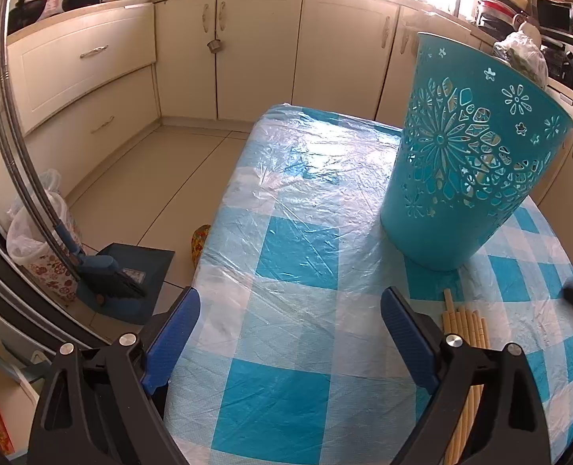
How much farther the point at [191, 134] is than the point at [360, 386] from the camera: 0.990 m.
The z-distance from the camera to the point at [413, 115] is 0.129 m.
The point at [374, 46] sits 0.678 m from the camera.
